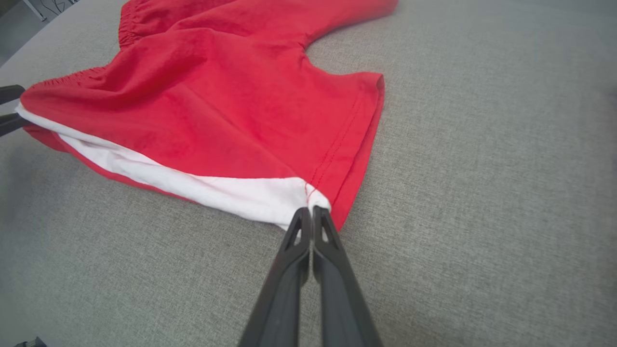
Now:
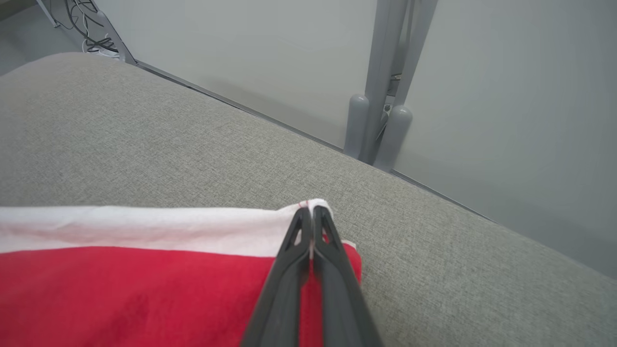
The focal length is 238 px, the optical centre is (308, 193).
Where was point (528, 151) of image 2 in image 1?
out of view
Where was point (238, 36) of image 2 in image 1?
out of view
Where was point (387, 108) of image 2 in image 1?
out of view
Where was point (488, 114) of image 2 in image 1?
out of view
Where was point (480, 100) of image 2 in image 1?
out of view
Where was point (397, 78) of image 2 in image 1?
out of view
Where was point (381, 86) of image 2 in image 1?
out of view
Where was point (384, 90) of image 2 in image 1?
out of view
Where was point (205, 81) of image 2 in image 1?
hidden
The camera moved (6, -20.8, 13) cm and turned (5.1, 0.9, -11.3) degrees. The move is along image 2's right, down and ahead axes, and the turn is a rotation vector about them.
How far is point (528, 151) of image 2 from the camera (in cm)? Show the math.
Match in image 1: out of view, so can't triangulate
Depth by eye ≈ 31.7 cm
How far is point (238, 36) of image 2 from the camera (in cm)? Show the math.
Match in image 1: out of view, so can't triangulate
Depth by eye ≈ 47.9 cm
